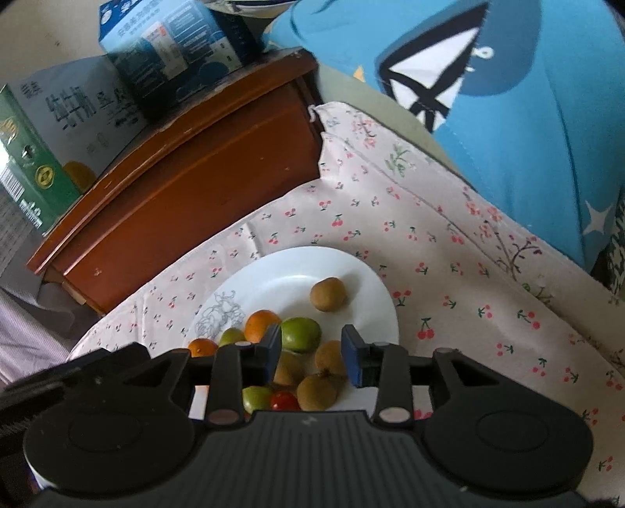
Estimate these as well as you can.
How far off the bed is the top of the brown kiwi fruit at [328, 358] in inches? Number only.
1.2
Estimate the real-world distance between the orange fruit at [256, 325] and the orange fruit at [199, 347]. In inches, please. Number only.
2.3
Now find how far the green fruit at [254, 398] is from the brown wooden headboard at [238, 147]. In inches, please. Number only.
10.9
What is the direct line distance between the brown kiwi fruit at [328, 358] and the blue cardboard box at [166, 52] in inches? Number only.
21.7
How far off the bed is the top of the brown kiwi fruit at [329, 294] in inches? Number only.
1.1
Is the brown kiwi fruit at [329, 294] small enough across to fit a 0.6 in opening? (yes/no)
No
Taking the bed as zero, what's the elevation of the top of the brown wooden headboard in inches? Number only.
6.5
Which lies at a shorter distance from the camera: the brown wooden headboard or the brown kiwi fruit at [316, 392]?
brown kiwi fruit
